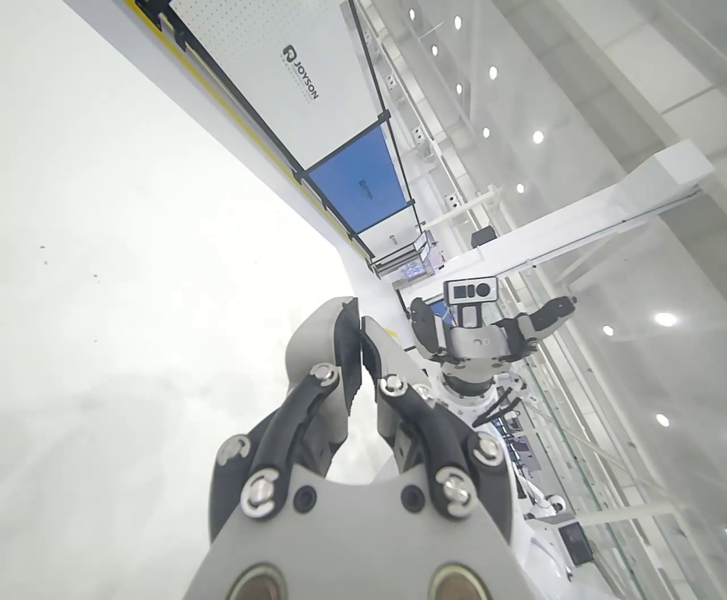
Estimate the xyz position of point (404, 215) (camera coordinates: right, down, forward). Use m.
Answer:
(0.633, -1.390, 3.495)

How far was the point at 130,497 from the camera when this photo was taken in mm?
152

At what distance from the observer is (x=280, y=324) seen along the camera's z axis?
0.38 m

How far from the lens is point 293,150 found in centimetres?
215.5

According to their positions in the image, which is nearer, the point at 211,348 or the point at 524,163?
the point at 211,348

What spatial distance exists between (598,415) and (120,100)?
19.800 ft

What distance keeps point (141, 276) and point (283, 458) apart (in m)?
0.23

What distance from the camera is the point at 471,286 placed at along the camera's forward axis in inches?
13.05

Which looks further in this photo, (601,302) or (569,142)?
(601,302)

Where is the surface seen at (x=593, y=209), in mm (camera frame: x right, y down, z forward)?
(2565, -1181, 2747)

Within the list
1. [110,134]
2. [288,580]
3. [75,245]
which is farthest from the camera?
[110,134]

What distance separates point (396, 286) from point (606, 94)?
3.36 m

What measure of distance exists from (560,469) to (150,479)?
6.68 meters

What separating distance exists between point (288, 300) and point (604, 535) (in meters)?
6.44

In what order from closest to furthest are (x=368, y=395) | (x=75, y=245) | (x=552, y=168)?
(x=75, y=245) → (x=368, y=395) → (x=552, y=168)

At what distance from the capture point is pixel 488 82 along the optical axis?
393.9 centimetres

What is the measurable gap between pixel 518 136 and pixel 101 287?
528.6 cm

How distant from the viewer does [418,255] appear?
425.6cm

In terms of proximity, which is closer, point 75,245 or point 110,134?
point 75,245

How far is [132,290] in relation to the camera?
0.20 meters

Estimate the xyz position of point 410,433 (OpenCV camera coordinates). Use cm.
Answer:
(1.6, 3.5, 7.8)

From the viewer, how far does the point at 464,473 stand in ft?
0.20

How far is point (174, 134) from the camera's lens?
312 mm
